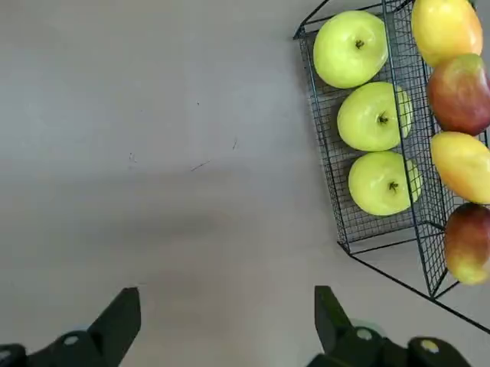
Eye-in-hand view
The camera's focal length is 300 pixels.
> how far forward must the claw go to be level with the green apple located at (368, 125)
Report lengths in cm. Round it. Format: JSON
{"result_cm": 30}
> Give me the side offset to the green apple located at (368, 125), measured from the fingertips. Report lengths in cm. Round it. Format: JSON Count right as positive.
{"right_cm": 19}
